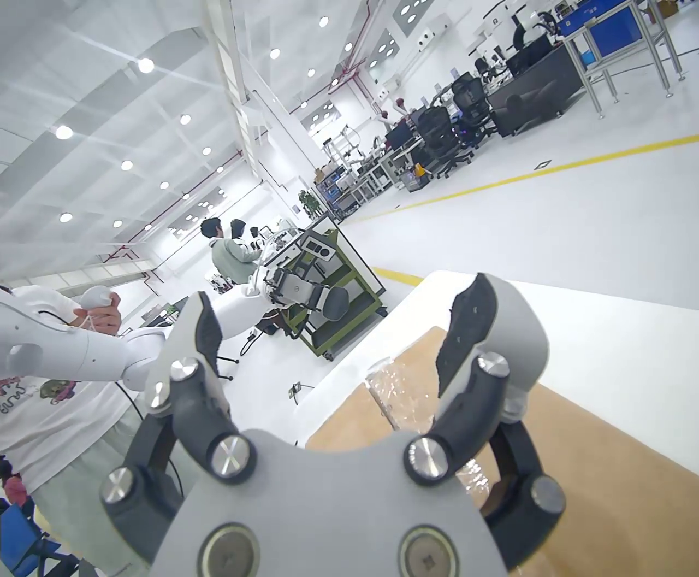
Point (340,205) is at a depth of 5.97 m.
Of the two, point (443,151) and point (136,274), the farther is point (136,274).
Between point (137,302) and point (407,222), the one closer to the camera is point (407,222).
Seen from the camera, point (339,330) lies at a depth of 1.91 m.
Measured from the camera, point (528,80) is 2.69 m away.
